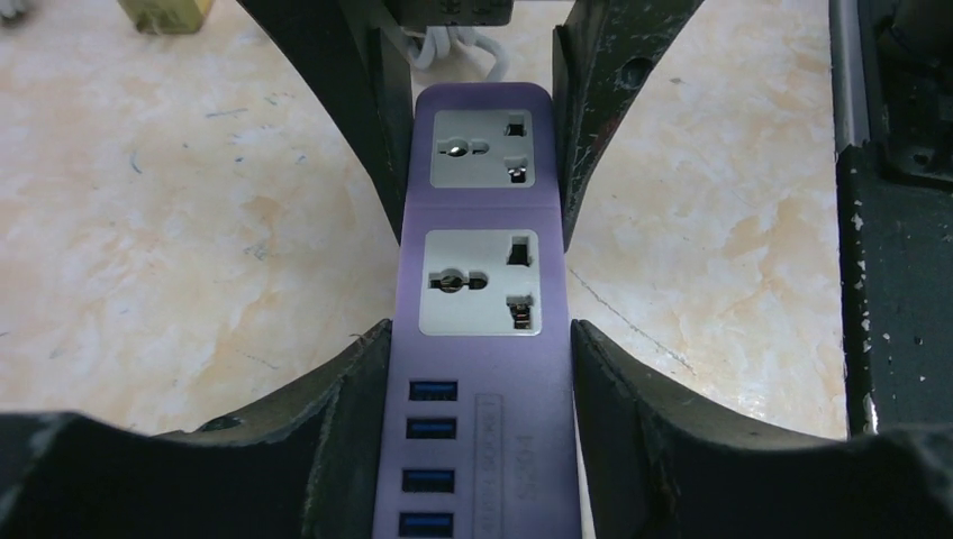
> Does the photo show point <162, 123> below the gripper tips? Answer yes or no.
No
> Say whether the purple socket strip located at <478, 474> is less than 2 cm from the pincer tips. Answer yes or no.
No
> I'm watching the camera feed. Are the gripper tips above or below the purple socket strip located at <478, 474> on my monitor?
Above
